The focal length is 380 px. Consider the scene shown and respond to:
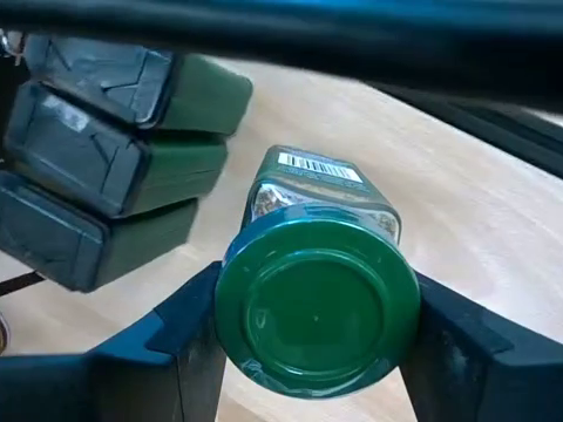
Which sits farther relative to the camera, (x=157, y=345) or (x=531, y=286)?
(x=531, y=286)

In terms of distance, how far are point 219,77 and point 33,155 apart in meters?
0.074

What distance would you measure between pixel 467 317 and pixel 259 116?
0.146 metres

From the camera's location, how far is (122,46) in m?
0.116

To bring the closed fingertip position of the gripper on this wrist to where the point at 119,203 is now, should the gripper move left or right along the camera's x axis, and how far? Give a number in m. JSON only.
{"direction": "left", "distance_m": 0.063}

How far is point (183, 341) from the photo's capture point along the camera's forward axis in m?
0.062

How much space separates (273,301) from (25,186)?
11.1 centimetres

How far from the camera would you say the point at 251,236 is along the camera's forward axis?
8.2 cm

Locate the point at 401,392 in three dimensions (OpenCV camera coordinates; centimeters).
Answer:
(6.4, 9.6, 20.2)

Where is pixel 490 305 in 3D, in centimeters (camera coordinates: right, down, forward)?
(10.0, 4.5, 18.3)

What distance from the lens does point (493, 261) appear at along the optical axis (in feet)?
0.590

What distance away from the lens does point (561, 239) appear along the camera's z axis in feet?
0.563

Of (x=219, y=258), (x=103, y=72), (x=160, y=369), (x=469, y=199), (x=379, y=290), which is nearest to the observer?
(x=160, y=369)

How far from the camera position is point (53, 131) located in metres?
0.126

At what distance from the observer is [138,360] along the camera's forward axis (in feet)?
0.181

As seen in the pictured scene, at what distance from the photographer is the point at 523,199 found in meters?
0.172

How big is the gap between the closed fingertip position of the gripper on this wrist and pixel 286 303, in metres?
0.030

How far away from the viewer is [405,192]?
18.3 centimetres

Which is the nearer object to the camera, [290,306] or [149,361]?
[149,361]

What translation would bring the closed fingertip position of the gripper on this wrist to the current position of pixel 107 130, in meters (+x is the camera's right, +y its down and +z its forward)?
(-0.065, -0.045, 0.013)

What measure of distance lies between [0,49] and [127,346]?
23.9 centimetres

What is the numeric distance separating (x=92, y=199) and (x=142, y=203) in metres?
0.017

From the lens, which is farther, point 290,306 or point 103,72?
point 103,72

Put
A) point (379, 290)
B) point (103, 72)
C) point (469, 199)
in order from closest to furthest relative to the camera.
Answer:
point (379, 290), point (103, 72), point (469, 199)

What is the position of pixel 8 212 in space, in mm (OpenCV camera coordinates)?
(-101, 1, 137)

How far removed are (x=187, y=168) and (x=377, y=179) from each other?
9.0cm

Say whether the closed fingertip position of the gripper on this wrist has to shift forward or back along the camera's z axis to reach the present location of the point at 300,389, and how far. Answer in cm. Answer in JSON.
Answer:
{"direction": "back", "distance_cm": 2.6}
